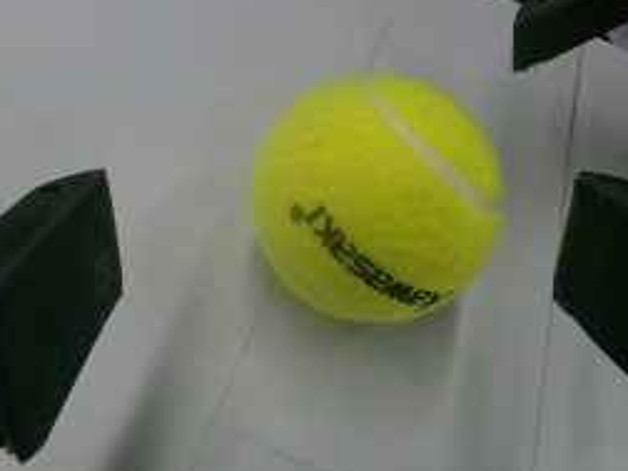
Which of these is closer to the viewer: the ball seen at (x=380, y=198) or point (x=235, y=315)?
Going with the ball seen at (x=380, y=198).
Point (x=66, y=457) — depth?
Point (x=66, y=457) sits about 12.7cm away.
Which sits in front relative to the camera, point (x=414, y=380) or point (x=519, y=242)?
It looks like point (x=414, y=380) is nearer.
